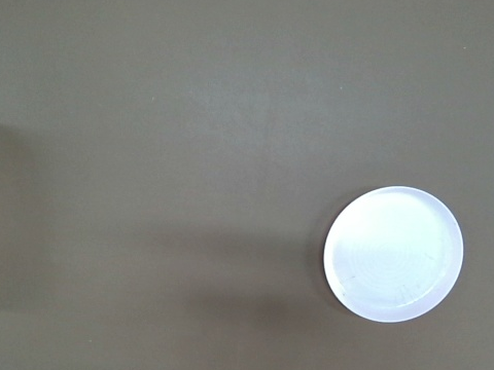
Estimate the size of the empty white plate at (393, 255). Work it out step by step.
True size ≈ 18.9 cm
Opposite edges: (323, 254), (463, 254)
Size in pixels = 463 − 323 = 140 px
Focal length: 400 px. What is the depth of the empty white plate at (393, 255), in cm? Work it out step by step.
Depth = focal length × true size / size in pixels = 400 × 18.9 / 140 = 54.0 cm
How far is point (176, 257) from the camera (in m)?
0.55
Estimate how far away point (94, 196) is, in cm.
53.7
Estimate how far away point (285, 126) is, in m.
0.52
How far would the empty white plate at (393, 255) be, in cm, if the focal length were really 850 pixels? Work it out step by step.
Depth = focal length × true size / size in pixels = 850 × 18.9 / 140 = 114.7 cm
